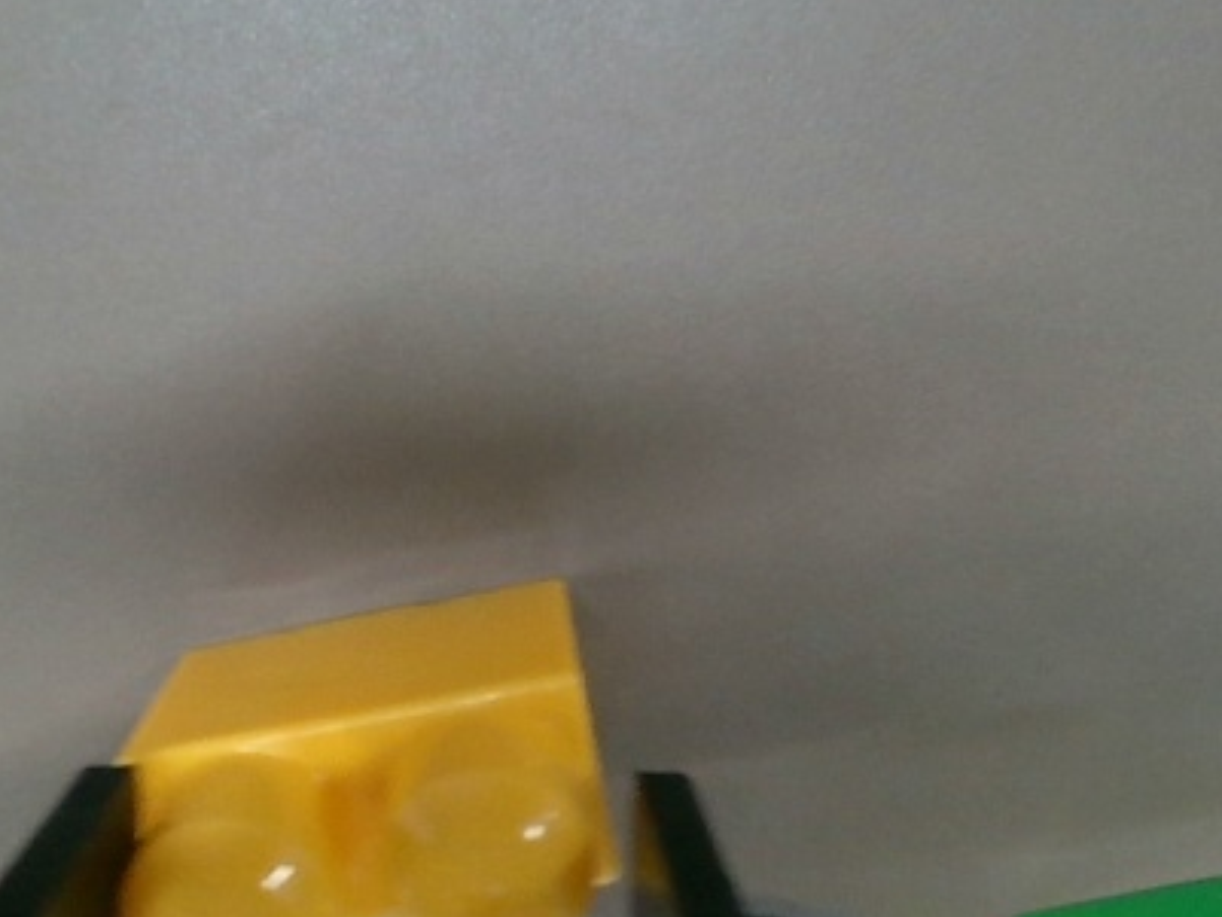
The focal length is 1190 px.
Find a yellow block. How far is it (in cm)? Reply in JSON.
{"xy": [385, 766], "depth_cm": 14.8}
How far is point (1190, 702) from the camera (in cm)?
19.0
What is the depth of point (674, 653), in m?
0.189
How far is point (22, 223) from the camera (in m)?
0.178
